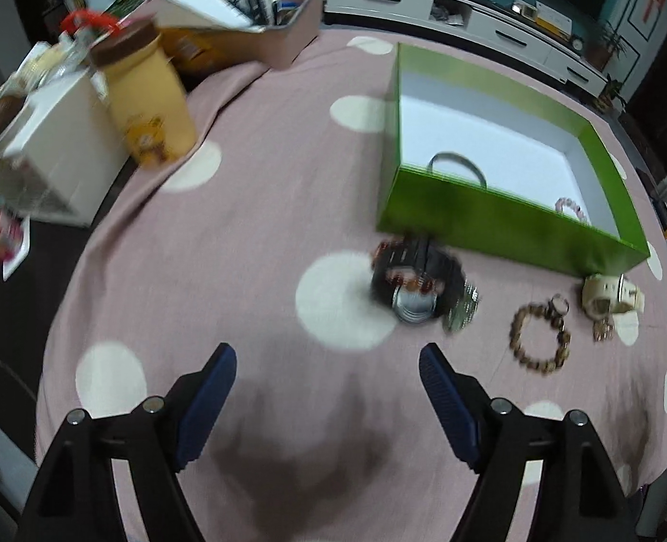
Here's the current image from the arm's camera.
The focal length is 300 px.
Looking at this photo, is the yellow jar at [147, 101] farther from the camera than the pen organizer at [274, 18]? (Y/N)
N
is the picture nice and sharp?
no, it's a bit blurry
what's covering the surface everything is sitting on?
it's covered by a pinkish cloth with big white dots.
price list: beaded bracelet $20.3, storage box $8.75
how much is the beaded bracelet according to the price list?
$20.3
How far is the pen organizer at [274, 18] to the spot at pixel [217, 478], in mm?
Approximately 473 mm
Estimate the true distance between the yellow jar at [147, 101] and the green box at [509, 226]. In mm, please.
Approximately 296 mm
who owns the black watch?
i can't tell who owns it from the photo.
